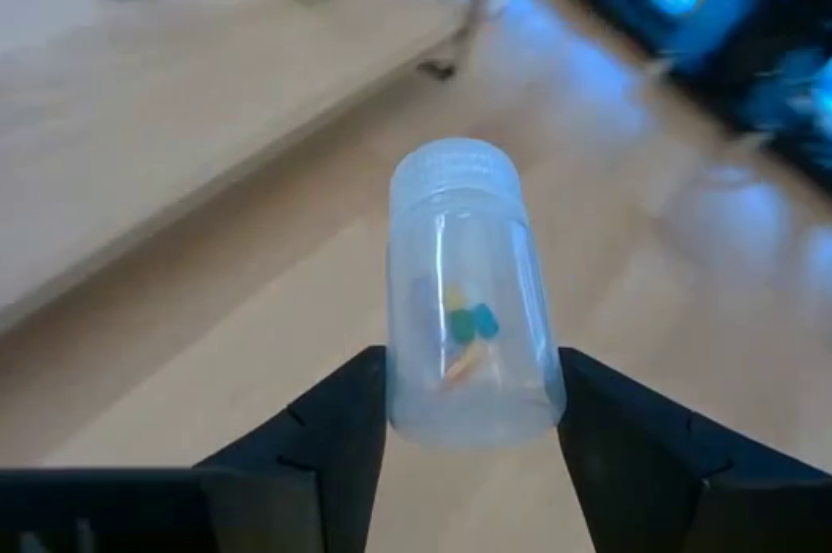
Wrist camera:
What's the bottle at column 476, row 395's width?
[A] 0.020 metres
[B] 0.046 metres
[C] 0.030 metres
C
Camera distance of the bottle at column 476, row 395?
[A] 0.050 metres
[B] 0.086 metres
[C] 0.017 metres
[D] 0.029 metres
B
